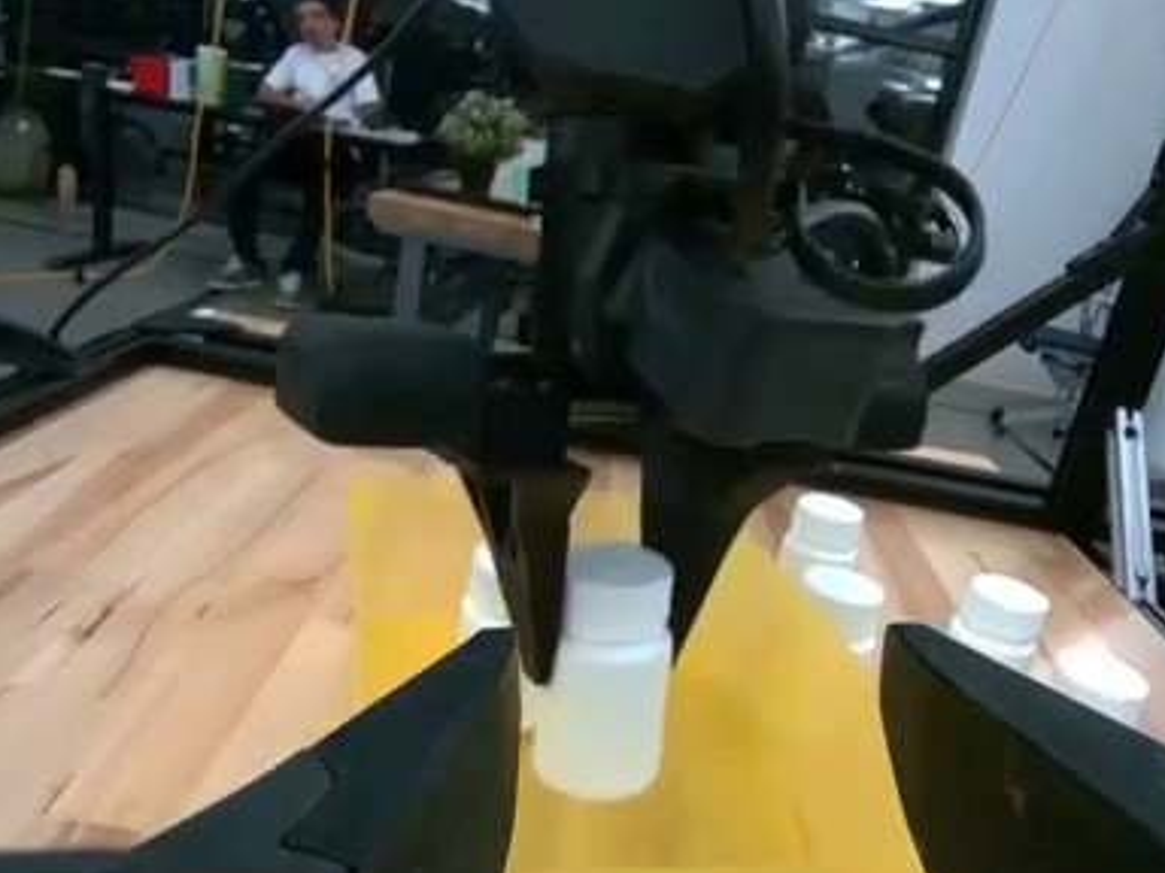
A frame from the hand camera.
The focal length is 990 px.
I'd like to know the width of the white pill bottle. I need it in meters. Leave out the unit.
0.034
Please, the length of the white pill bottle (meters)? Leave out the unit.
0.077
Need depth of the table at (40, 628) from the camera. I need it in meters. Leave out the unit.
0.400
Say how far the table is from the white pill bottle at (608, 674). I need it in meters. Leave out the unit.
0.264
